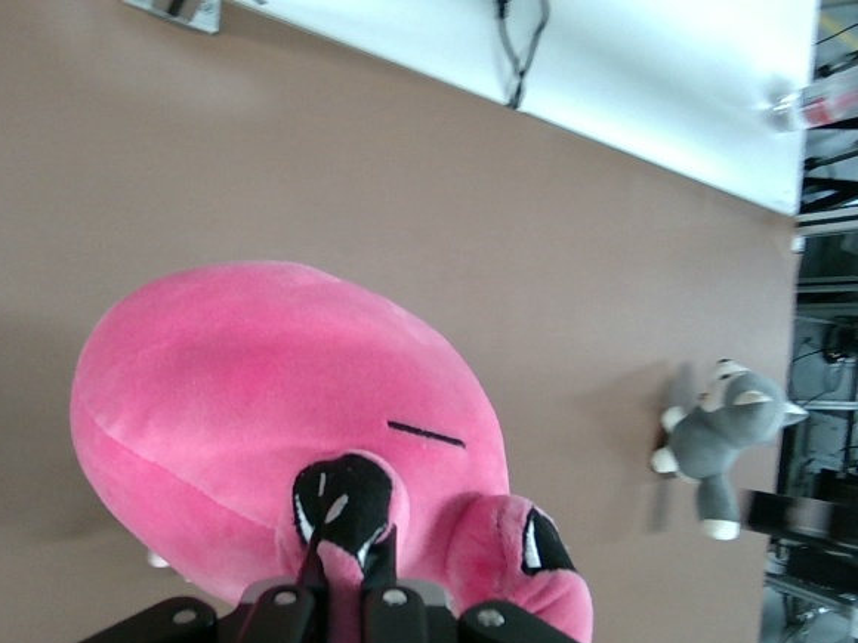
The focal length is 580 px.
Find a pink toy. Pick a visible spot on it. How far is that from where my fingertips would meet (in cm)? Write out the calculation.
Where the fingertips would meet: at (353, 577), depth ≈ 16.4 cm
Pink toy: at (261, 402), depth ≈ 17.7 cm
Ahead = object depth − fingertip depth = 17.7 − 16.4 = 1.3 cm
Right of the fingertips ≈ -2.9 cm
Down from the fingertips ≈ -4.9 cm
Straight-line distance = √(ahead² + right² + down²) = √(1.3² + (-2.9)² + (-4.9)²) = 5.8 cm
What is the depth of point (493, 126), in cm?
71.6
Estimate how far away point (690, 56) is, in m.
0.917
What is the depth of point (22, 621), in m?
0.484
